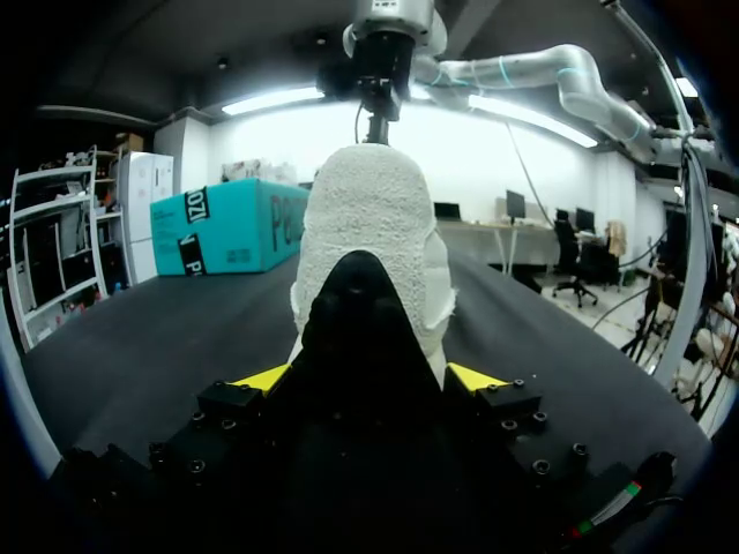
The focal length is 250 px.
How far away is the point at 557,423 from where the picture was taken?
0.083 meters

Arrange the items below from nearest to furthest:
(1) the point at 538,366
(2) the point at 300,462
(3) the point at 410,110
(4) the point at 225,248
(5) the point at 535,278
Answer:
(2) the point at 300,462 < (1) the point at 538,366 < (4) the point at 225,248 < (3) the point at 410,110 < (5) the point at 535,278

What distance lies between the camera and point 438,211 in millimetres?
2847

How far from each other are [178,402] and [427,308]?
14.7 cm

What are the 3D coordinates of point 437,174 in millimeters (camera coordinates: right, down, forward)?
(893, -1451, 2950)

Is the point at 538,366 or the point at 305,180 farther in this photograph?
the point at 305,180

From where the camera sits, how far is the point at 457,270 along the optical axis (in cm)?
38.5

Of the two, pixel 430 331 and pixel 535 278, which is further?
pixel 535 278

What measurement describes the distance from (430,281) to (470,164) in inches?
139.26

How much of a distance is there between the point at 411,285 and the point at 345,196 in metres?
0.041

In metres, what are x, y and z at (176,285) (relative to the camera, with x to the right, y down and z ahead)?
(-0.327, 0.004, 0.315)

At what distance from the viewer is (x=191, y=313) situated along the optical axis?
0.708 ft

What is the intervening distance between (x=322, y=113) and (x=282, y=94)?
27.35 inches

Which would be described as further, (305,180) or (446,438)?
(305,180)

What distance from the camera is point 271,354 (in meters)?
0.158

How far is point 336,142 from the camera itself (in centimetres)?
289.4

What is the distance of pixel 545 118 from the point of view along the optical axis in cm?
223.9

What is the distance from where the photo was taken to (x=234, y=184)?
327mm

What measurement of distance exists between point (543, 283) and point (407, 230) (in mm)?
3570

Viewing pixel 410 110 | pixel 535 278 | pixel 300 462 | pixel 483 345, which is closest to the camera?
pixel 300 462

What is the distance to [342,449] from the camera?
7.3 centimetres

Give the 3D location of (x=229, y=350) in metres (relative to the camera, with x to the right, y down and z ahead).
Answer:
(-0.107, 0.051, 0.158)

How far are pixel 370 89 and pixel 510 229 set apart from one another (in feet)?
9.963
